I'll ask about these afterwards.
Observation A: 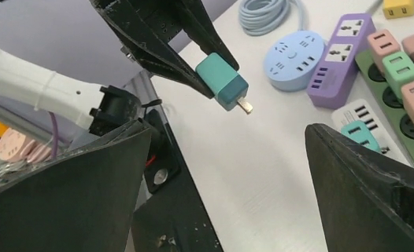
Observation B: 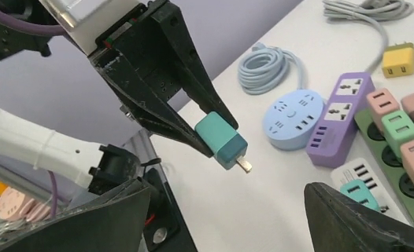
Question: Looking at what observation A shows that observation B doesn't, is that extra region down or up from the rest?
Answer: down

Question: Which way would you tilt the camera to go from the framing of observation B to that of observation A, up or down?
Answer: down

